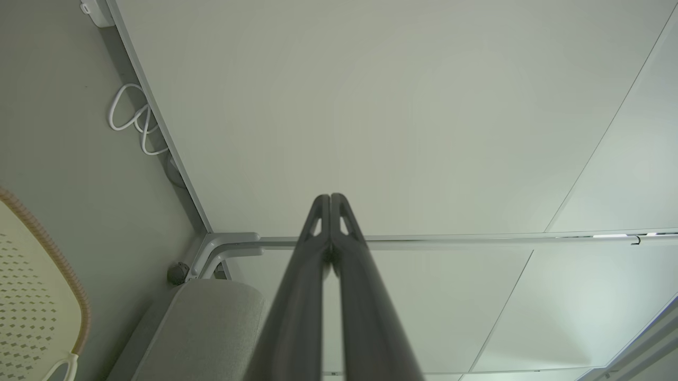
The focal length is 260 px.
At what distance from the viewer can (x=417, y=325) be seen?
120.5 centimetres

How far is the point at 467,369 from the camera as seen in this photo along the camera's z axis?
1480 mm

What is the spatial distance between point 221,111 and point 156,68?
0.552 ft

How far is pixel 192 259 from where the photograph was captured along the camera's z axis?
0.90 meters

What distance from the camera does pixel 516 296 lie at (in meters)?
1.05

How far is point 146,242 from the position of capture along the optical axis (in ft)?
2.28

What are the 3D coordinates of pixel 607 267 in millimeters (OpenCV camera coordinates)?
(1019, 324, 934)

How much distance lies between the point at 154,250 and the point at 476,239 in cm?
101.1

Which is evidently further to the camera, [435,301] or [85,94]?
[435,301]

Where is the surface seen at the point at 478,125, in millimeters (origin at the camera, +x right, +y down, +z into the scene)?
(359, -149, 670)

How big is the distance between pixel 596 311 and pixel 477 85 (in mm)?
1281

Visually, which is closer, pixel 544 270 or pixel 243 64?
pixel 243 64

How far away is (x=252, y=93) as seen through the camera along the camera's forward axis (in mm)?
624

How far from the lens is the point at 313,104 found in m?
0.64

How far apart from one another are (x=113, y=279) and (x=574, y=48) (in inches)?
46.73

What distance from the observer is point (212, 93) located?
0.62 metres

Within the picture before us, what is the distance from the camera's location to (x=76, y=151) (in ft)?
1.65

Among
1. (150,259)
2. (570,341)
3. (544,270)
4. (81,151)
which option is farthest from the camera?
(570,341)

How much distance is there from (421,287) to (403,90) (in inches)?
30.95

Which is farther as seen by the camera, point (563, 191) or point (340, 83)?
point (563, 191)

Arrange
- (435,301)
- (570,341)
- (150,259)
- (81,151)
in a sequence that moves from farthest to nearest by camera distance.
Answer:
1. (570,341)
2. (435,301)
3. (150,259)
4. (81,151)

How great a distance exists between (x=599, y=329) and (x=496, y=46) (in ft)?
5.06

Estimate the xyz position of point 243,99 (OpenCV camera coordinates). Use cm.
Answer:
(-23.6, -20.5, 63.2)
